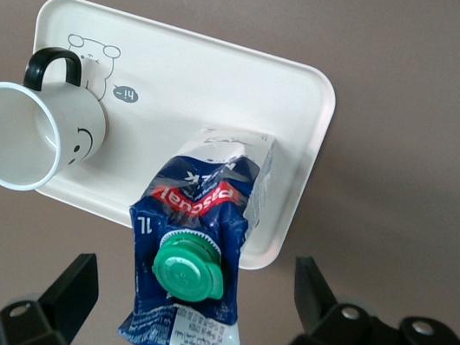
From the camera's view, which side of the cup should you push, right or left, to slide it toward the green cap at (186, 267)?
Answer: left
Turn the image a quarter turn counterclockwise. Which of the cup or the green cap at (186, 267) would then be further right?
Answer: the green cap
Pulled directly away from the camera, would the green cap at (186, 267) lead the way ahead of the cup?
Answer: no
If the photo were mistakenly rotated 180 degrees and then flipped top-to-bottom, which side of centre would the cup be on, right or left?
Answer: right
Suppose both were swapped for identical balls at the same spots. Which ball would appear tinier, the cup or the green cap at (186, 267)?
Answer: the cup
